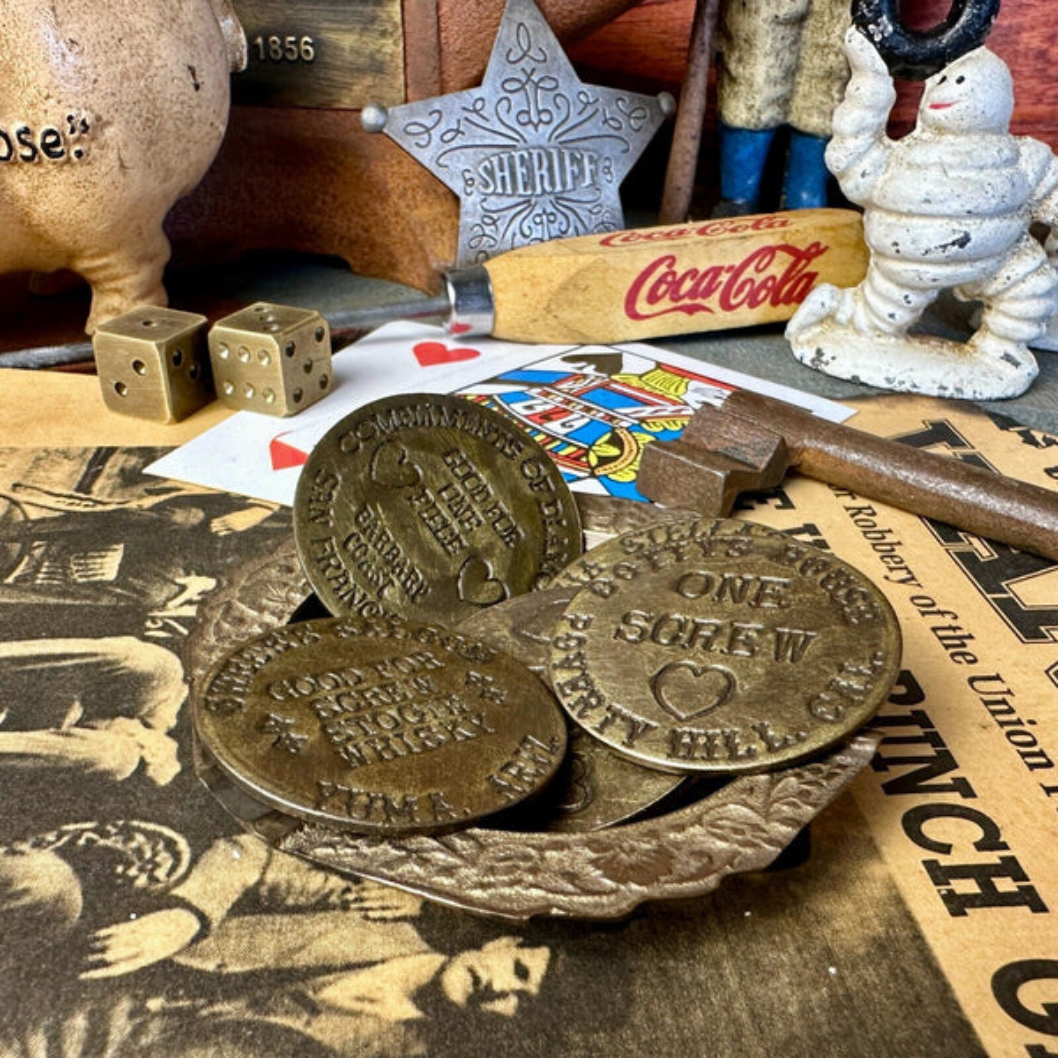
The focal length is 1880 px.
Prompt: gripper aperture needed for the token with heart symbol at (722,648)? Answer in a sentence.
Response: It's about 0.033 m across.

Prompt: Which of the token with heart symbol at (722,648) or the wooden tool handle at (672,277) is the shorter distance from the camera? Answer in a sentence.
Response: The token with heart symbol sits closer.

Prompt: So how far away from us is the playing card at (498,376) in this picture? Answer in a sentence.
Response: Its depth is about 0.277 m.

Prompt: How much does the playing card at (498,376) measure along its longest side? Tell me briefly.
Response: Around 0.100 m long.

